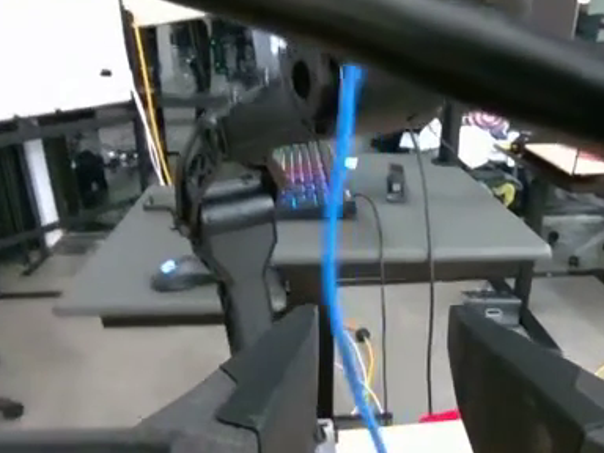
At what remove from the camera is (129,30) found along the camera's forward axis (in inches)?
104.56

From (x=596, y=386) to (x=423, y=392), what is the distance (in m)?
1.99

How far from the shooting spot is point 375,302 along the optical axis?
2502mm

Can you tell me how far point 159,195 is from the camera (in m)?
1.26

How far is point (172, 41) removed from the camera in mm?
3232

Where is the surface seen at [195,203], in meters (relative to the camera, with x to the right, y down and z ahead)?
(-0.087, -0.019, 0.431)

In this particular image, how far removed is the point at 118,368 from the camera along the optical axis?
2112 mm

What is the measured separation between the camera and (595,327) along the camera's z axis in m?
2.26

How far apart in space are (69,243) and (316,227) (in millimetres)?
2755

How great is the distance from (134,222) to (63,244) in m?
2.34

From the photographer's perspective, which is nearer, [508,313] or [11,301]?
[508,313]

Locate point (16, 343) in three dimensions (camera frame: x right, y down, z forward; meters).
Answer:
(-1.247, 0.516, 2.302)

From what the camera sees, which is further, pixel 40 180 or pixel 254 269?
pixel 40 180

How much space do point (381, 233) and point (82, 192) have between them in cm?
291.2

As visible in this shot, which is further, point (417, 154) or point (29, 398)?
point (29, 398)

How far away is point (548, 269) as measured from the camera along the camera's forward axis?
280.4 cm

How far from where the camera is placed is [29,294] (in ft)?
8.89
